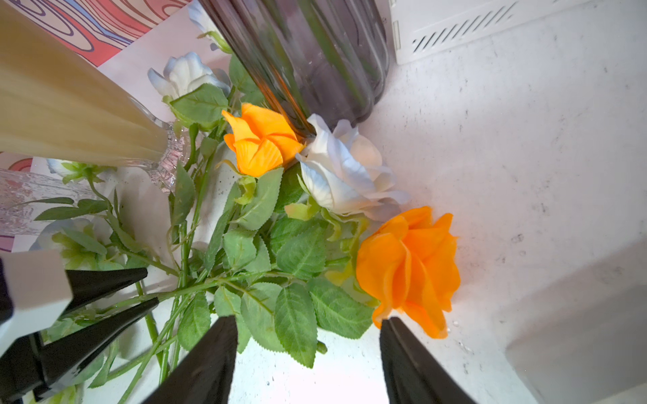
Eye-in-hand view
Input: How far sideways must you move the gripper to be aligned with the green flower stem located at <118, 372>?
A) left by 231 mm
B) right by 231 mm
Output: A)
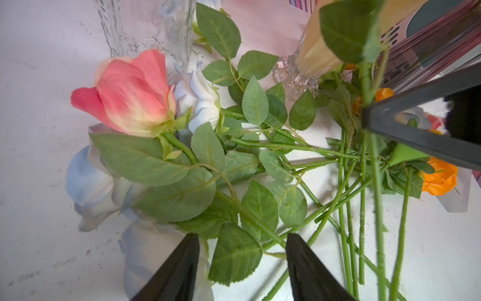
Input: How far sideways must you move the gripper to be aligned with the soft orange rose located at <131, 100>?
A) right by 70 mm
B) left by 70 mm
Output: B)
